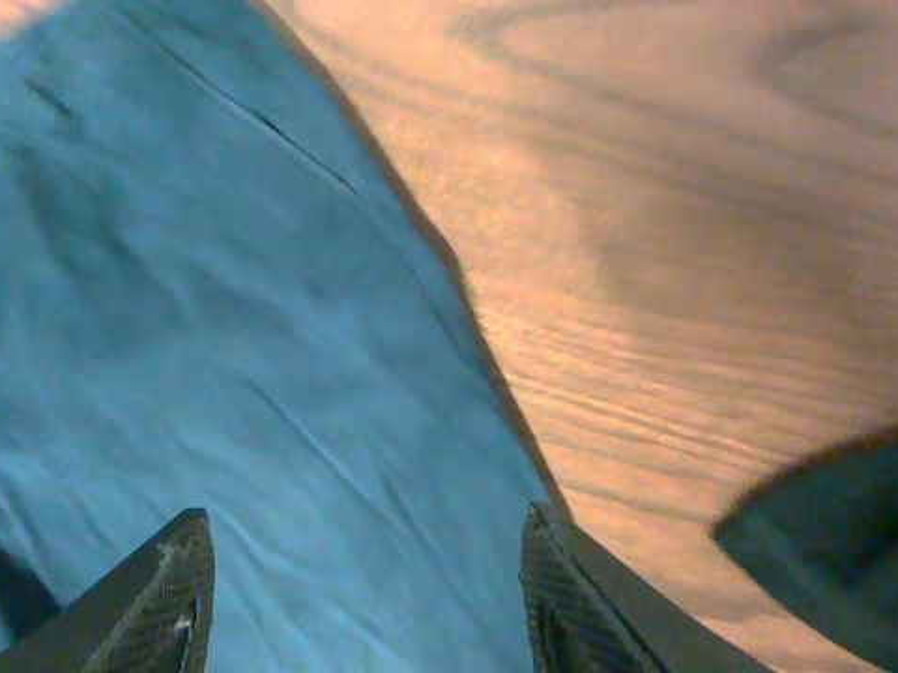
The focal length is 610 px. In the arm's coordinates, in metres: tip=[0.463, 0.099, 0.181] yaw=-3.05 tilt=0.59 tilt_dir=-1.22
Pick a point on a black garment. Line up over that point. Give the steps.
Black garment: at (848, 535)
Where the gripper would land: (434, 467)
Gap right in the image: about 0.163 m
Gap up in the image: about -0.022 m
Image right, in the arm's axes = (cos(yaw), sin(yaw)) = (cos(-3.05), sin(-3.05)) = (-0.996, -0.091)
Image up, in the arm's axes = (-sin(yaw), cos(yaw)) = (0.091, -0.996)
Move = gap right * image right + gap up * image up = 0.163 * (-0.996, -0.091) + (-0.022) * (0.091, -0.996) = (-0.164, 0.007) m
Goal = tip + move = (0.463, 0.099) + (-0.164, 0.007) = (0.299, 0.106) m
Distance to move = sqrt((-0.164)^2 + 0.007^2) = 0.164 m
Lined up before moving (within 0.02 m)? 0.164 >= 0.02, so no
